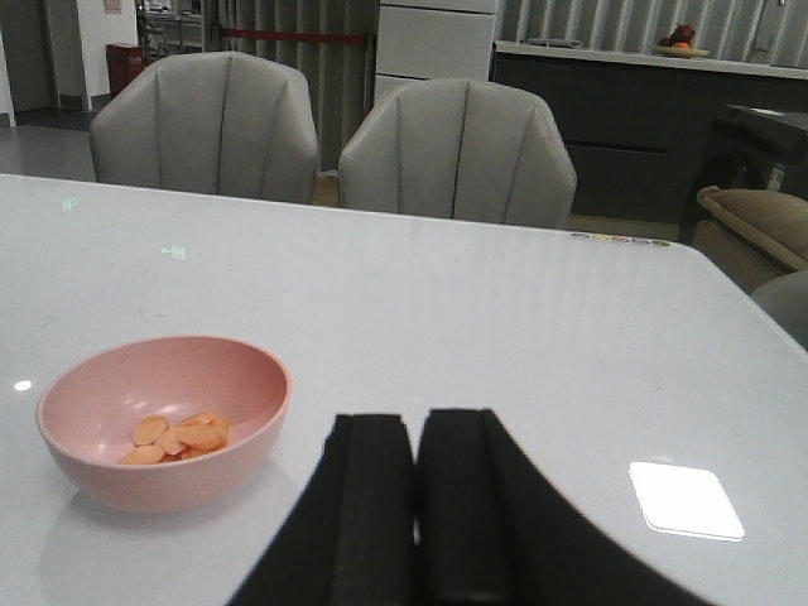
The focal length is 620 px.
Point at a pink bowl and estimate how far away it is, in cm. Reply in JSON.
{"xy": [174, 378], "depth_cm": 41.2}
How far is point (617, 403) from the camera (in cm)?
49.7
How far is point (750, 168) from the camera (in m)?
1.804
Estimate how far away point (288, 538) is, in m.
0.079
